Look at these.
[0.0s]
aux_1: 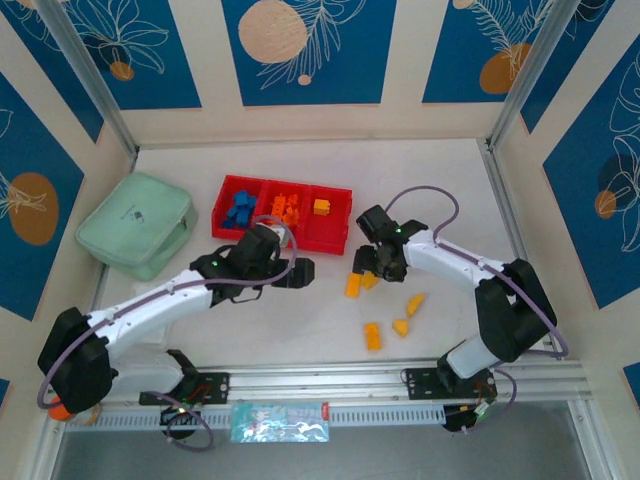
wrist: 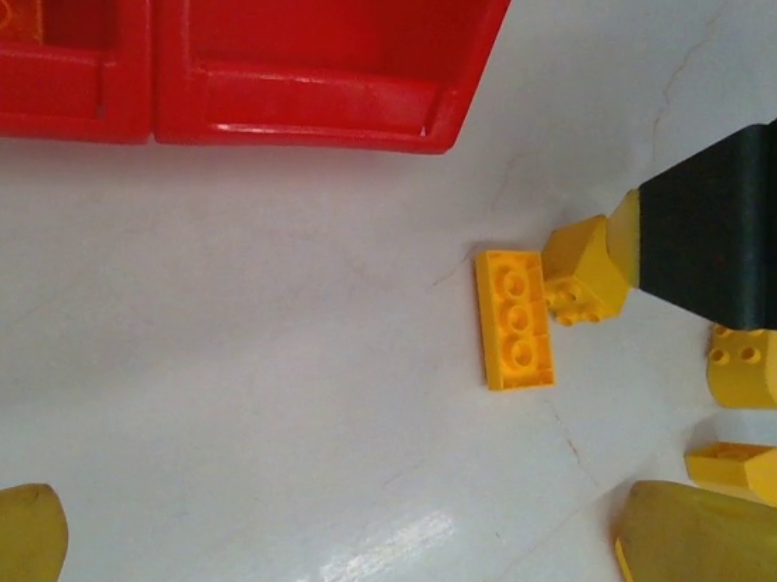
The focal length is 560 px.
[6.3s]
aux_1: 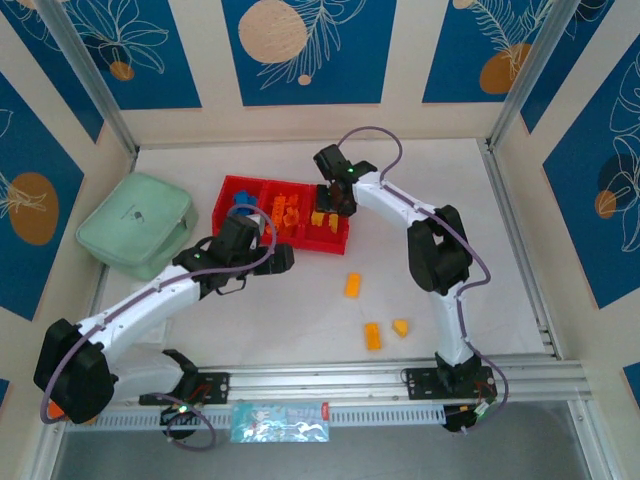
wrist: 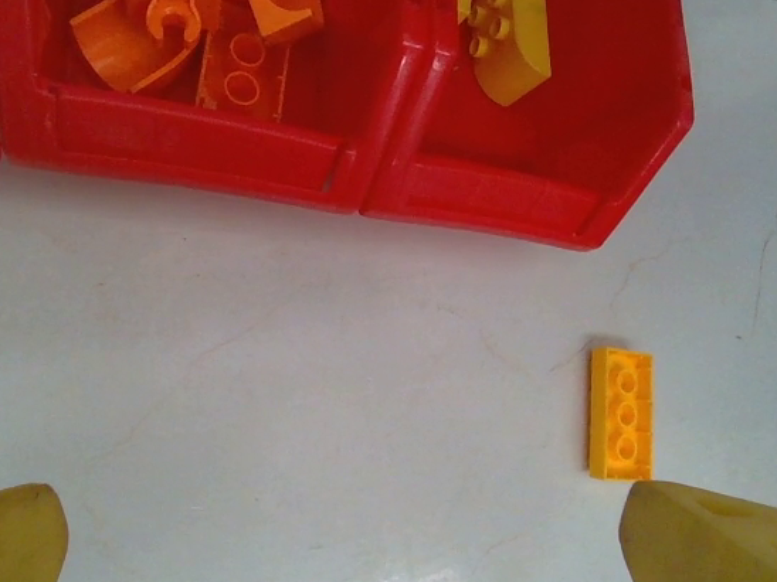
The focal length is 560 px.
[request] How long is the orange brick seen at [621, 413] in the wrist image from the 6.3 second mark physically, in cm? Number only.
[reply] 6.5
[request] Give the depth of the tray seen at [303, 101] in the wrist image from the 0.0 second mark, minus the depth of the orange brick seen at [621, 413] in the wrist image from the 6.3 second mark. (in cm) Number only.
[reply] -8.3
